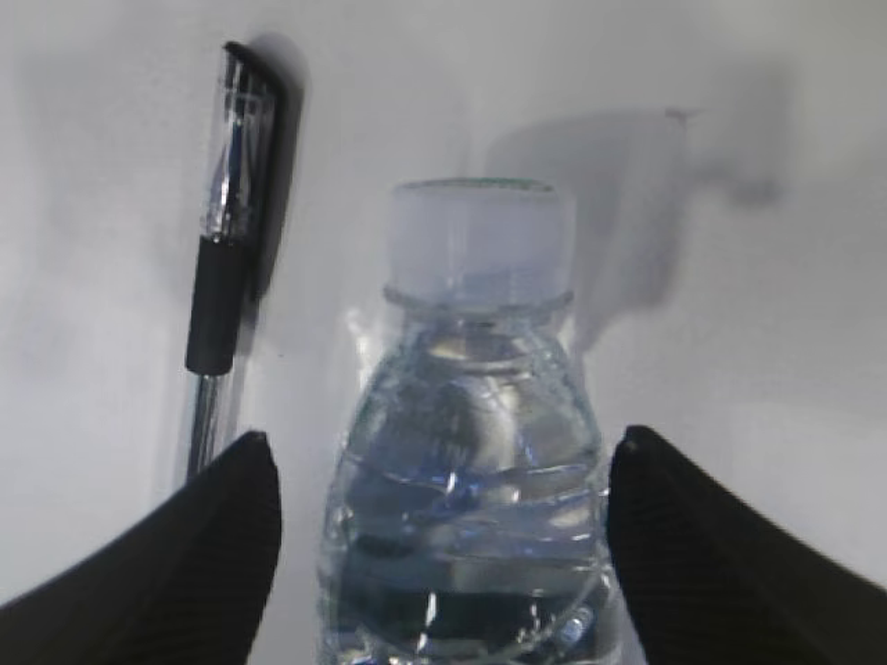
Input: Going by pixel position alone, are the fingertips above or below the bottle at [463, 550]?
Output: Above.
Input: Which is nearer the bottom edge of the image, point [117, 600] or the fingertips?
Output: Point [117, 600].
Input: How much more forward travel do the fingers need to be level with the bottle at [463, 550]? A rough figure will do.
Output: 1cm.
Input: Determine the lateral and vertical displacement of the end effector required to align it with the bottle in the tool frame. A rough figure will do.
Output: 1cm to the right, then 3cm down.
